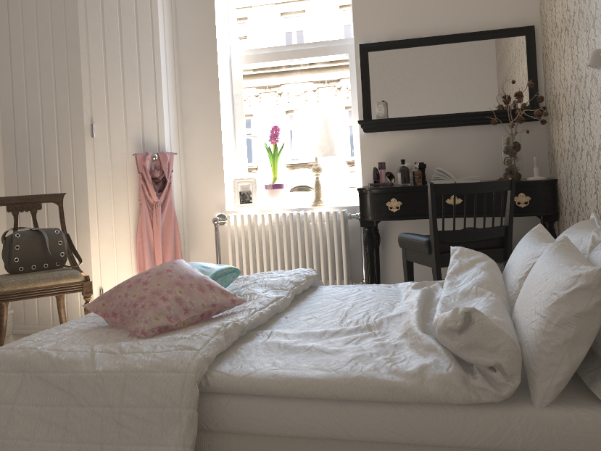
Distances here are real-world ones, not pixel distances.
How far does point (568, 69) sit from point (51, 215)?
3.07 meters

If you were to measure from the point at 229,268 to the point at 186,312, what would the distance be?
46cm

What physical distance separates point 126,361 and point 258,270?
2.60m

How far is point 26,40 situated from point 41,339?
2743 millimetres

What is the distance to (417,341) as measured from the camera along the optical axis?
5.34 ft

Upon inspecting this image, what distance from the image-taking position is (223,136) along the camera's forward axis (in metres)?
4.38

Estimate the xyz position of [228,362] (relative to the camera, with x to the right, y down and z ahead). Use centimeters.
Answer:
(-18, 34, 164)

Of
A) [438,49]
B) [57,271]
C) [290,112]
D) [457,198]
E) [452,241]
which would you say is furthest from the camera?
[290,112]

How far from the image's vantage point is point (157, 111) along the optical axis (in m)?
4.11

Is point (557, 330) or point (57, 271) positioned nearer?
point (557, 330)

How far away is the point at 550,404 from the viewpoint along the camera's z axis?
1.40 meters

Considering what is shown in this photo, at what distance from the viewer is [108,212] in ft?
13.1

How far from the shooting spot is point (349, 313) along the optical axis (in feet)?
6.94

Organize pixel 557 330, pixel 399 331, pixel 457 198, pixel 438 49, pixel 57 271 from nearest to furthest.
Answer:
pixel 557 330
pixel 399 331
pixel 57 271
pixel 457 198
pixel 438 49

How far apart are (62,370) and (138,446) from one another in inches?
11.9

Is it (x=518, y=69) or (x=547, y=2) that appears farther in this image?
(x=518, y=69)

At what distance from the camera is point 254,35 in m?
4.51

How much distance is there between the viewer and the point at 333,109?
439 cm

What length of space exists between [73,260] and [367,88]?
208cm

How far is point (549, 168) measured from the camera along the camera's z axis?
382 centimetres

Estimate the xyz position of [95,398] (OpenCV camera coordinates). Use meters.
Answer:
(-0.50, 0.42, 1.58)

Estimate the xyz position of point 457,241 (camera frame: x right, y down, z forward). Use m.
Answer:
(0.75, 0.07, 3.08)
